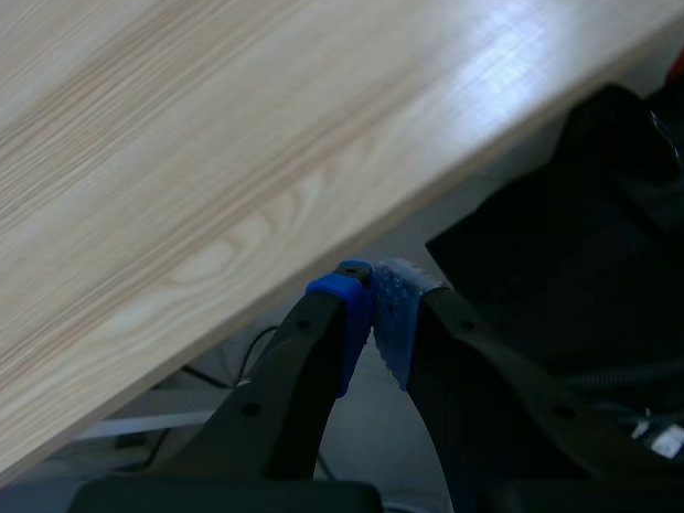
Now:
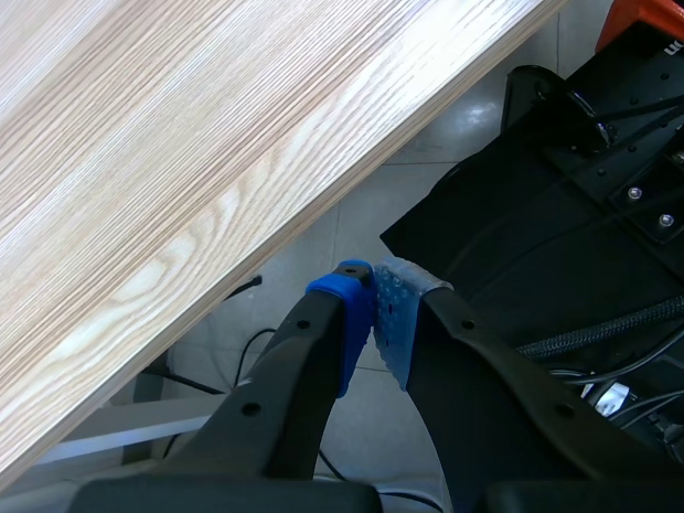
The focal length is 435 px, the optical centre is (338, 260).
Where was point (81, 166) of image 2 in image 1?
[146, 134]
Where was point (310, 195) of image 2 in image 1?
[407, 189]
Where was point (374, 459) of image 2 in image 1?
[375, 470]
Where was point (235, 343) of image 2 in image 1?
[244, 337]
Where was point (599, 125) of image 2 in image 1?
[675, 151]
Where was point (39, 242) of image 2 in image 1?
[93, 210]
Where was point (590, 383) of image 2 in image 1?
[645, 422]
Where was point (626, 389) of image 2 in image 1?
[683, 433]
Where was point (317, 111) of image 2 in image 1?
[420, 101]
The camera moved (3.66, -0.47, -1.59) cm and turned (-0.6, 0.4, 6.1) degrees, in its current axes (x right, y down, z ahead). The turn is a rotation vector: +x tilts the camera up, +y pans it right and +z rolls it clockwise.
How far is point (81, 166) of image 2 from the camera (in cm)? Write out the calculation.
Same point in image 1: (146, 134)
Lens distortion: small
Corrected for the turn = (146, 134) rotated by (0.6, -0.4, -6.1) degrees = (129, 150)
Shift in x = 129 - 81 = 48 px
Pixels from centre = 129 - 338 = -209 px
Depth = (focal length × move right - pixels from centre × move ahead) / shift = (435 × 3.66 - (-209) × (-1.59)) / 48 = (1592.1 - 332.31) / 48 = 1259.79 / 48 = 26.2 cm
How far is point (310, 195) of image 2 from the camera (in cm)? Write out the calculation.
Same point in image 1: (407, 189)
Lens distortion: small
Corrected for the turn = (407, 189) rotated by (0.6, -0.4, -6.1) degrees = (396, 178)
Shift in x = 396 - 310 = 86 px
Pixels from centre = 396 - 338 = 58 px
Depth = (focal length × move right - pixels from centre × move ahead) / shift = (435 × 3.66 - 58 × (-1.59)) / 86 = (1592.1 - (-92.22)) / 86 = 1684.32 / 86 = 19.6 cm
